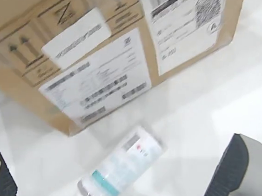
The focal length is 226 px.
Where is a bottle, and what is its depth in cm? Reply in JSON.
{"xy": [118, 168], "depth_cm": 22.7}
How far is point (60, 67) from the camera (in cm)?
18.5
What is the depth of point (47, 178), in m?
0.27
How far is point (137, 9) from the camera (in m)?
0.17
